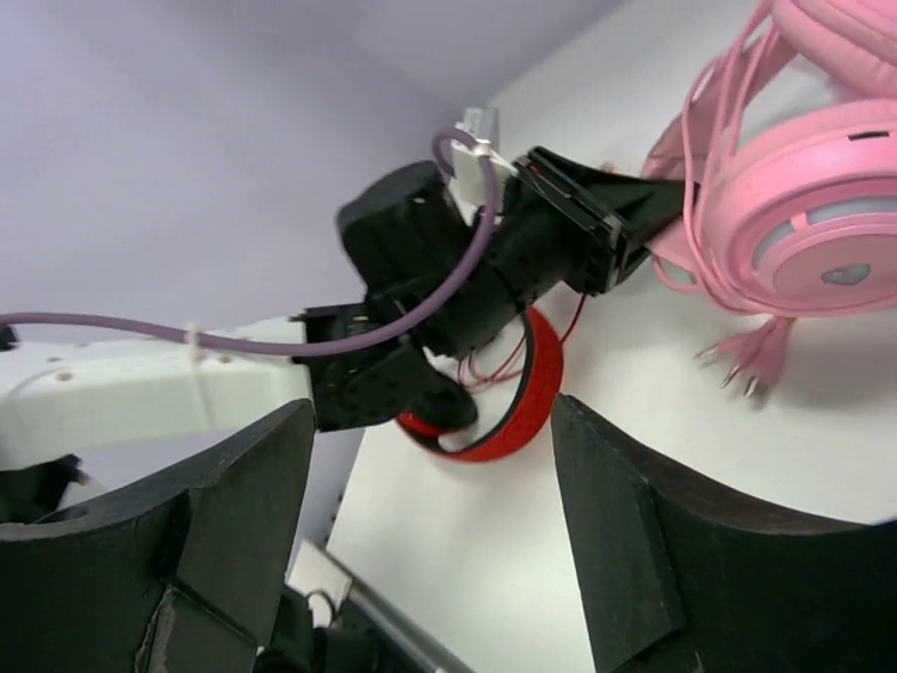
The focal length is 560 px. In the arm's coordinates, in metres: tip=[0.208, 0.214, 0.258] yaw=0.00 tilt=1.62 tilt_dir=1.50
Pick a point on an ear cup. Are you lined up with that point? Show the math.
Ear cup: at (848, 35)
Where the gripper would land, going straight down: (866, 597)
Offset right in the picture ≈ 0.133 m, ignoring height (the point only appears left of the landing spot because of the viewpoint)
Offset up in the picture ≈ 0.127 m
Picture right, in the arm's axes = (cos(yaw), sin(yaw)) = (cos(0.00), sin(0.00)) = (1.000, 0.000)
Picture up, in the arm's axes = (-sin(yaw), cos(yaw)) = (0.000, 1.000)
Move = offset right × picture right + offset up × picture up = 0.133 × (1.000, 0.000) + 0.127 × (0.000, 1.000) = (0.133, 0.127) m
Goal = tip + move = (0.208, 0.214) + (0.133, 0.127) = (0.341, 0.341) m
Length of the move = √(0.133² + 0.127²) = 0.184 m
Lined up (within 0.02 m)? 0.184 ≥ 0.02, so no
